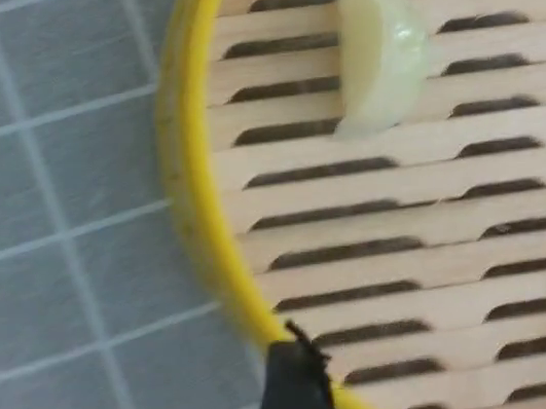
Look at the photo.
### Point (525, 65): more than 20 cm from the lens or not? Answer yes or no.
Yes.

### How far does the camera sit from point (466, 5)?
30.2 cm, roughly.

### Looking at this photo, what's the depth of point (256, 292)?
25.5 cm from the camera.

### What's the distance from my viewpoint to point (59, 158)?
Around 30.9 cm.

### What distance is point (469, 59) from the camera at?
The camera is 30.5 cm from point (469, 59).

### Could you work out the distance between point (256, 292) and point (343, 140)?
Straight line: 6.4 cm.

